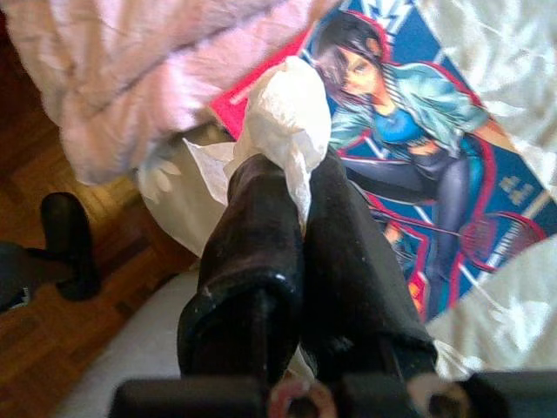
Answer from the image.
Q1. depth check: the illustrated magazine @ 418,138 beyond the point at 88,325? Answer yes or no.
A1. no

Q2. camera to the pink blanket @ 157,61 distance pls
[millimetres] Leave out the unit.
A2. 200

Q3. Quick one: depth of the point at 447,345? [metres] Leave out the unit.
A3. 0.237

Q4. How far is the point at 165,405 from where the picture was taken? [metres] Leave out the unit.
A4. 0.045

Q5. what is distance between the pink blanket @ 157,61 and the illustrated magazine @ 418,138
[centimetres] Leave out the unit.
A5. 16.6

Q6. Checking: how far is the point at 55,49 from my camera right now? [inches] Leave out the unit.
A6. 8.5

